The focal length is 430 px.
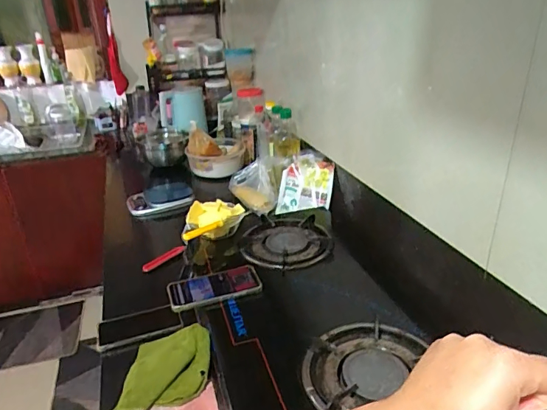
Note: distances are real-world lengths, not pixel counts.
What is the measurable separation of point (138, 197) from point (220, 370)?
92.8cm

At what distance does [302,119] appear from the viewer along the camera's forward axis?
1.21m

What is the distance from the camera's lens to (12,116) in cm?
249.0

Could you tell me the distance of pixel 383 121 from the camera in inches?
45.94

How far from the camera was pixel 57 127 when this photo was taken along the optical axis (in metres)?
2.38

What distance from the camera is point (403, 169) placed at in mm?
1285

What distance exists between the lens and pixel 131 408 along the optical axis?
2.218 ft

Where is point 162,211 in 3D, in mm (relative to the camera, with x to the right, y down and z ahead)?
(-352, 20, 1366)

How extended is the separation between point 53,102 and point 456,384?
8.802 ft

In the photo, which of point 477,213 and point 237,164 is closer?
point 477,213

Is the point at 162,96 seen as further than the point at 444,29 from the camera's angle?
Yes

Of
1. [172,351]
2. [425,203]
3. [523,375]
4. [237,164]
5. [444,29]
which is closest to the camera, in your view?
[523,375]

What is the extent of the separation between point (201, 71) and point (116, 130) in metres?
0.76

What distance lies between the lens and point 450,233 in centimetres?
133.0

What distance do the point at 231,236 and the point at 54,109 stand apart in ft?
6.14

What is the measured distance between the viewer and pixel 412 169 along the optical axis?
4.189 ft

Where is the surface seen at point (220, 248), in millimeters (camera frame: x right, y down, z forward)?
(-126, 102, 1018)

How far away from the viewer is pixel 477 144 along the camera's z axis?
1196 mm

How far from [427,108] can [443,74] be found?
0.13 meters

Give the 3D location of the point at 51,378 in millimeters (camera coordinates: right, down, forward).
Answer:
(-949, 741, 1836)

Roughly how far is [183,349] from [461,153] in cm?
92.7

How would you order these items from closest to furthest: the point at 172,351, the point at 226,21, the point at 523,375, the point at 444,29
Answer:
the point at 523,375, the point at 172,351, the point at 444,29, the point at 226,21
